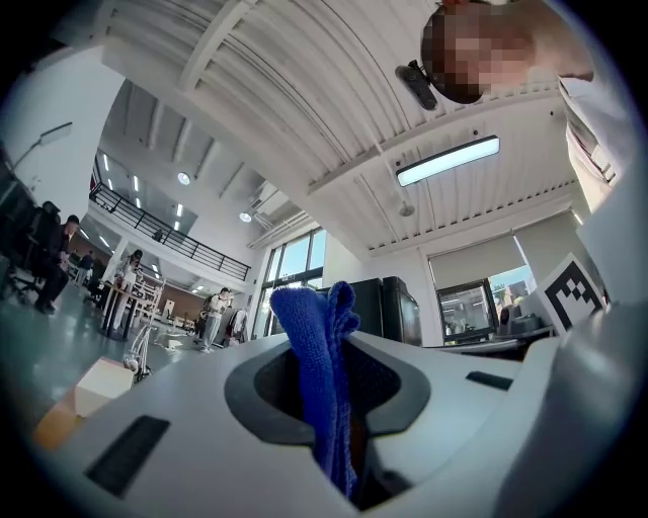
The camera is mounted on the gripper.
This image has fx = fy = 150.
From the lens, the surface at column 234, row 167 is about 4.95 meters away.
Measured in 3D, the distance from the surface at column 377, row 161 to the surface at column 324, row 170 is 0.67 meters.
In this image, the depth of the surface at column 377, row 161 is roughly 1.45 meters.
From the lens, the surface at column 263, row 218 is about 6.38 meters away.
In this photo, of the surface at column 430, row 145 and the surface at column 444, row 241, the one closer to the camera is the surface at column 430, row 145.
From where the picture was taken, the surface at column 324, row 170 is about 1.81 meters away.
